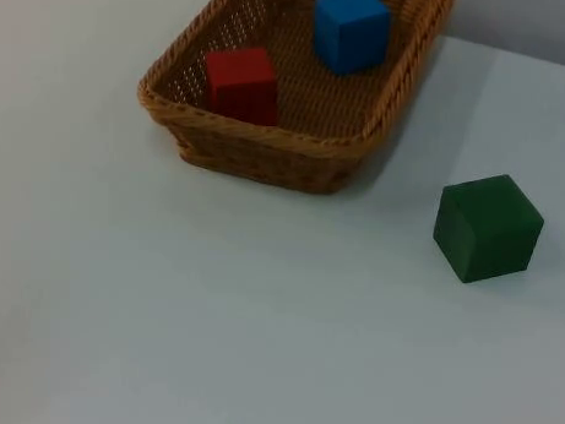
18 centimeters of clearance, enough for the green cube at [487, 229]?
Answer: yes
which is deeper the green cube at [487, 229] or the blue cube at [351, 17]
Answer: the blue cube
Find the real distance, not the image one, between the blue cube at [351, 17] and the red cube at [242, 76].
Answer: ~13 centimeters
